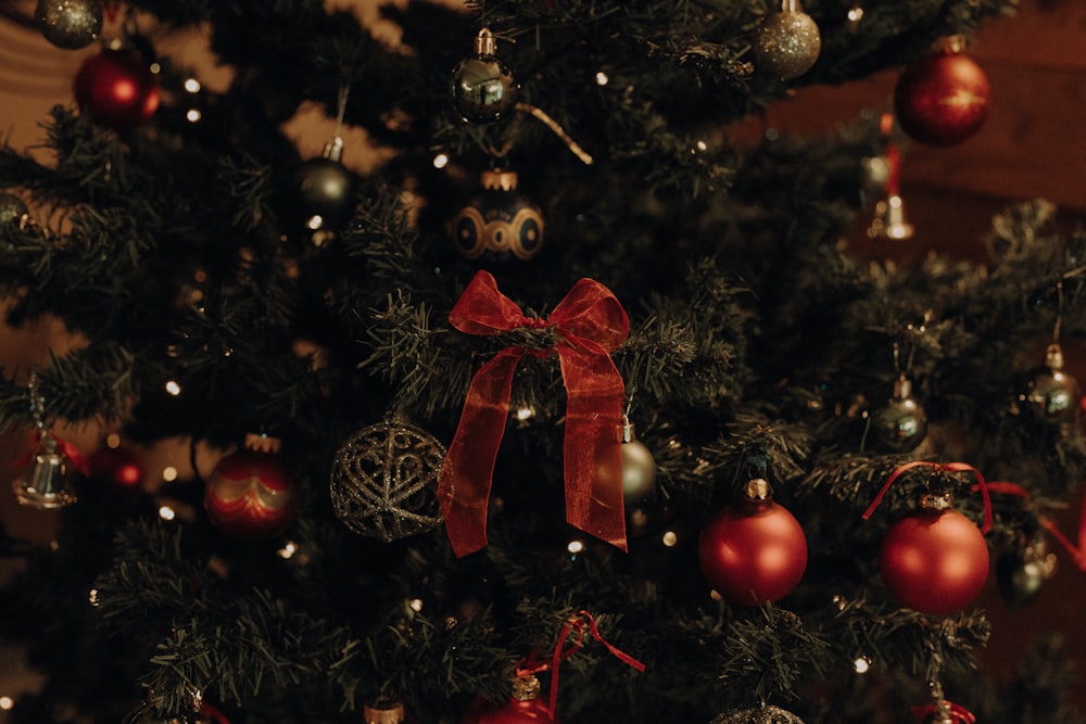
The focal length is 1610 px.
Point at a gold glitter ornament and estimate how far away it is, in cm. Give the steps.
Position in the image: (388, 481)
Opposite edges: (368, 535), (408, 424)
Apparent size = √((408 − 368)² + (535 − 424)²) = 118 px
Physical size ≈ 6.9 cm
Depth = focal length × physical size / apparent size = 1610 × 6.9 / 118 = 94.1 cm
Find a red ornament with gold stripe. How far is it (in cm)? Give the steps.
Position in the image: (252, 492)
Opposite edges: (241, 537), (263, 435)
Apparent size = √((263 − 241)² + (537 − 435)²) = 104 px
Physical size ≈ 7.0 cm
Depth = focal length × physical size / apparent size = 1610 × 7.0 / 104 = 108.4 cm
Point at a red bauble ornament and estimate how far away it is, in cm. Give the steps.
Position in the image: (753, 549)
Opposite edges: (746, 605), (761, 480)
Apparent size = √((761 − 746)² + (605 − 480)²) = 126 px
Physical size ≈ 7.5 cm
Depth = focal length × physical size / apparent size = 1610 × 7.5 / 126 = 95.8 cm
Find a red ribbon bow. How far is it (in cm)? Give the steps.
Position in the image: (583, 410)
Opposite edges: (481, 547), (577, 282)
Apparent size = √((577 − 481)² + (547 − 282)²) = 282 px
Physical size ≈ 16.3 cm
Depth = focal length × physical size / apparent size = 1610 × 16.3 / 282 = 93.1 cm
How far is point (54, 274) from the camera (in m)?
1.070
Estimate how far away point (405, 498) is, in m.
0.938
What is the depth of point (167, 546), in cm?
103.5
